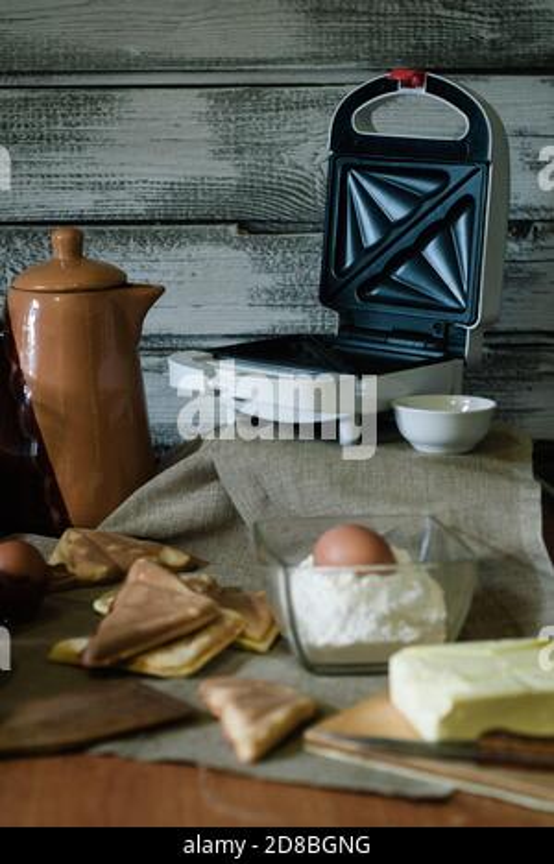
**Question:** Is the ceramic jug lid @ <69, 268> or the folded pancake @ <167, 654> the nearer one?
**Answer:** Closer: the folded pancake

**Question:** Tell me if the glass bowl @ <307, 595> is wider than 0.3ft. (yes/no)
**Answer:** Yes

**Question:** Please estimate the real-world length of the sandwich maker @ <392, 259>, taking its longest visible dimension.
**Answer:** Looks like 1.0ft.

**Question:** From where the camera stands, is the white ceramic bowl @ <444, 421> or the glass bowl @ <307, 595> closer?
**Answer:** the glass bowl

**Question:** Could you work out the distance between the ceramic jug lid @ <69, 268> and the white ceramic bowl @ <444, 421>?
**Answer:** About 1.1ft apart.

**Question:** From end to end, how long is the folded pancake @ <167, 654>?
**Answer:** Somewhere around 0.4ft.

